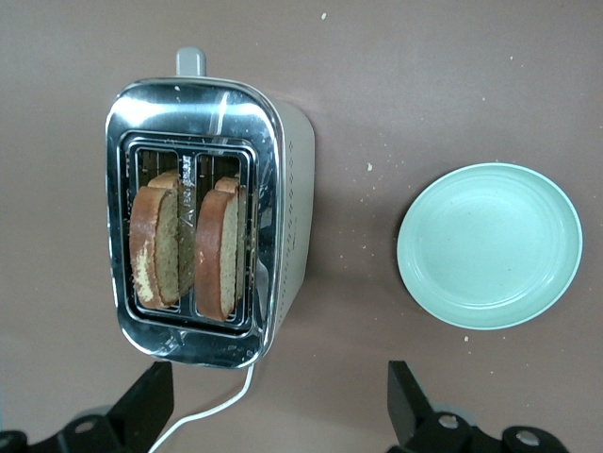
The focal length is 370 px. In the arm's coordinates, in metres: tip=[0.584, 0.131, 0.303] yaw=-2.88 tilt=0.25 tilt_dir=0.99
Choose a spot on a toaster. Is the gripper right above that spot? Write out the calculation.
Toaster: pixel (203, 222)
Spot straight below the gripper: (342, 217)
Offset right in the image ≈ -0.078 m
Offset up in the image ≈ 0.045 m
Image right, in the arm's axes = (cos(yaw), sin(yaw)) = (cos(-2.88), sin(-2.88)) = (-0.966, -0.259)
Image up, in the arm's axes = (-sin(yaw), cos(yaw)) = (0.259, -0.966)
Move = offset right × image right + offset up × image up = -0.078 × (-0.966, -0.259) + 0.045 × (0.259, -0.966) = (0.087, -0.023) m
Target = tip + move = (0.584, 0.131) + (0.087, -0.023) = (0.671, 0.108) m
Length of the move = √(0.087² + (-0.023)²) = 0.090 m
Lined up (within 0.02 m)? 0.090 ≥ 0.02, so no
